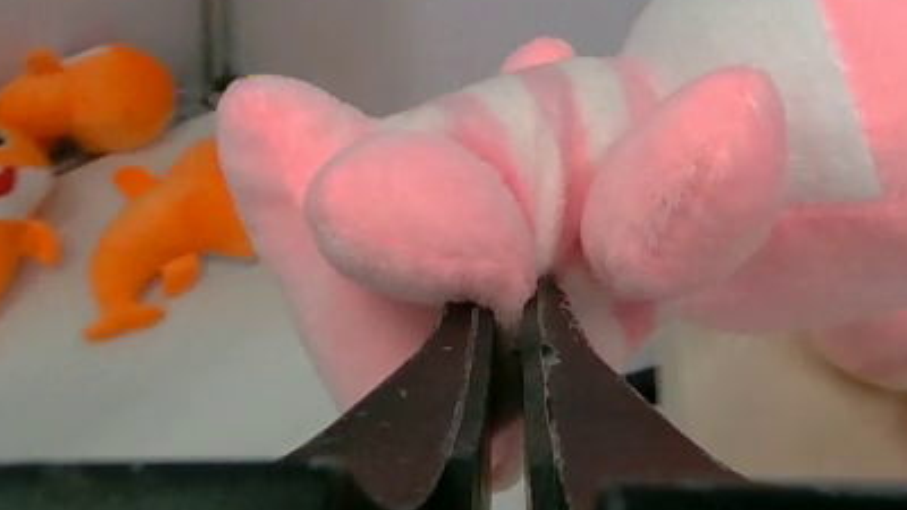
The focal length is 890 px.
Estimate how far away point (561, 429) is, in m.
0.084
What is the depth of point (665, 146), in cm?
13.6
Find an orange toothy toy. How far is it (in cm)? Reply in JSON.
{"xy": [105, 98], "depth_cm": 85.4}
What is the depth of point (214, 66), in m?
1.036
